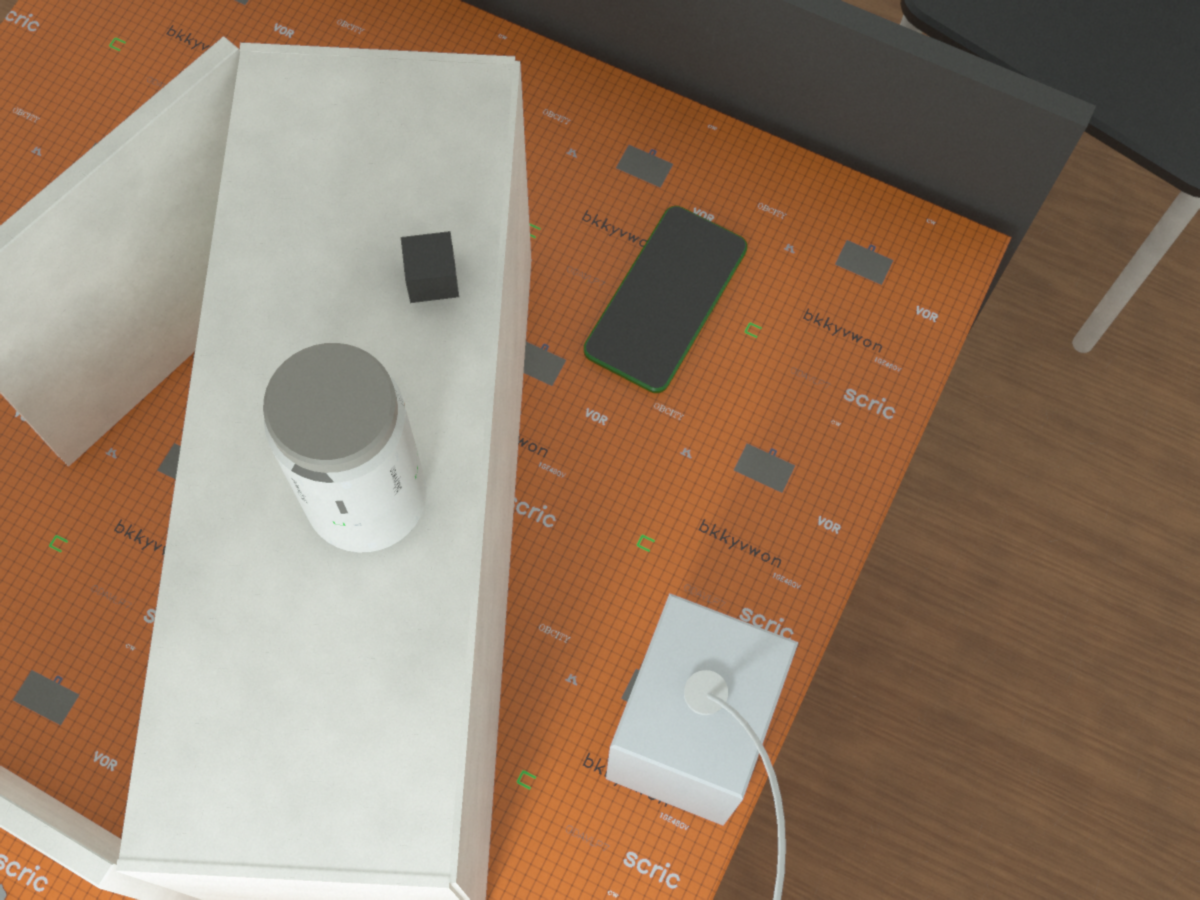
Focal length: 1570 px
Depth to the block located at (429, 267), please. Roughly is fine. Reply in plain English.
The block located at (429, 267) is at a depth of 92 cm.
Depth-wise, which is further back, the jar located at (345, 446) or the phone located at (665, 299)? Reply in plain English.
Given the jar located at (345, 446) and the phone located at (665, 299), the farther one from the lens is the phone.
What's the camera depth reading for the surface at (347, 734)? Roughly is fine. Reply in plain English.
The distance between the camera and the surface at (347, 734) comes out to 86 cm.
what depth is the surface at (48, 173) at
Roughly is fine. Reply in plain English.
The surface at (48, 173) is at a depth of 129 cm.
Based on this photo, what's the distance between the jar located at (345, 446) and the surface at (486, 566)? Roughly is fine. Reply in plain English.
The straight-line distance between the jar located at (345, 446) and the surface at (486, 566) is 20 cm.
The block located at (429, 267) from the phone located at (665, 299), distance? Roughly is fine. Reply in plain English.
The real-world distance between the block located at (429, 267) and the phone located at (665, 299) is approximately 36 cm.
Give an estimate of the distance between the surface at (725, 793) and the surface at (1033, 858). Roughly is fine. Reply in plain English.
Straight-line distance, the surface at (725, 793) to the surface at (1033, 858): 108 cm.
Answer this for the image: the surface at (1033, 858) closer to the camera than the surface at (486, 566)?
no
